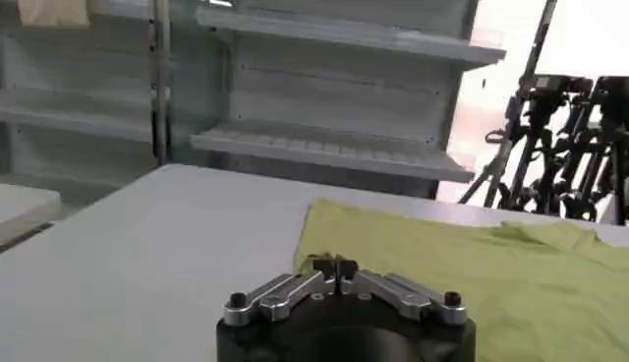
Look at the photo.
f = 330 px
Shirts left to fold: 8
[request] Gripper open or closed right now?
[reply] It looks closed, with the fingertips together.
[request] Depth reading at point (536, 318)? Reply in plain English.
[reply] Seen from the camera, point (536, 318) lies at a depth of 1.0 feet.
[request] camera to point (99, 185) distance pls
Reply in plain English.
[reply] Along the camera's viewing axis, point (99, 185) is 4.6 feet out.
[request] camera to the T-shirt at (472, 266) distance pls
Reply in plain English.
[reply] The range from the camera to the T-shirt at (472, 266) is 1.2 feet.
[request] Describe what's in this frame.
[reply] A robot gripper faces a white table with a yellow-green garment laid on it, with empty grey shelves and black tripods in the background.
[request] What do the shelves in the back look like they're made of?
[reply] They look like painted metal.
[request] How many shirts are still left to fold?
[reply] 8 shirts
